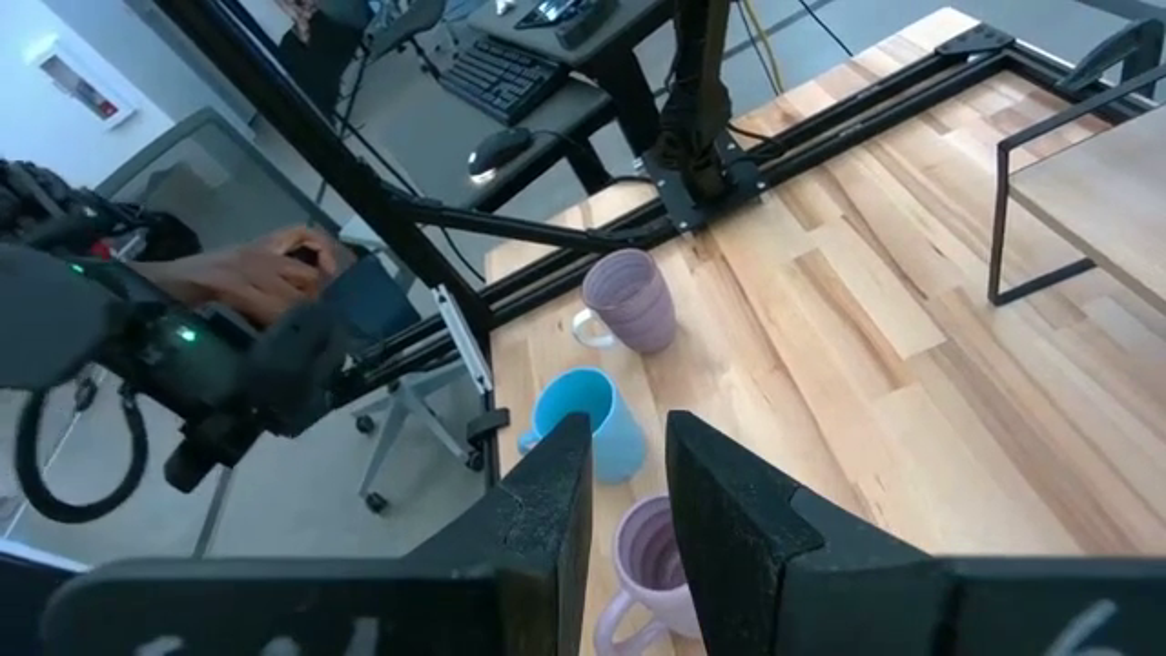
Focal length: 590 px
Give me the depth of the blue mug at pixel (580,392). (Unit: mm)
Answer:
591 mm
The handle at pixel (613,613) to the blue mug at pixel (580,392), how far in mm?
Answer:
221 mm
How far should the jaws open to grab the light purple coffee mug at pixel (625,288) in mm?
Answer:
101 mm
